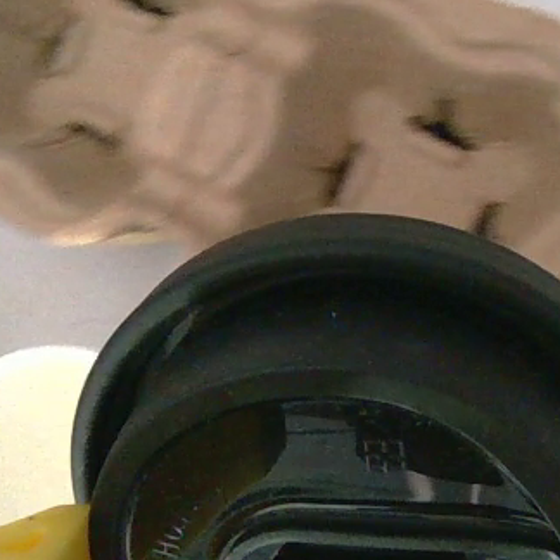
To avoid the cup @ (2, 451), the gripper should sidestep right.
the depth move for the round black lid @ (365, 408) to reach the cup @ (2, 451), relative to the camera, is farther
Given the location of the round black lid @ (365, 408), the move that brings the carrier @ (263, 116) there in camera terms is 1 inch to the right, 2 inches down and 4 inches back.
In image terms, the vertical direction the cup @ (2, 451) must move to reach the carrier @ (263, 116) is up.
